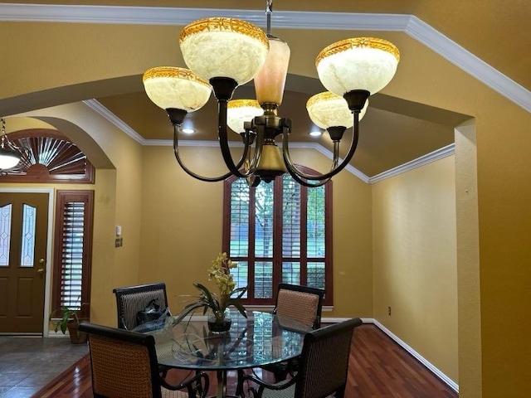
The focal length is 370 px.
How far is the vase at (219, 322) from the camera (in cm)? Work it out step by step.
Edges: (219, 311), (219, 333)
True size ≈ 15.3 cm
Size in the image = 333 - 311 = 22 px
Distance = focal length · true size / size in the image = 370 · 15.3 / 22 = 257.3 cm
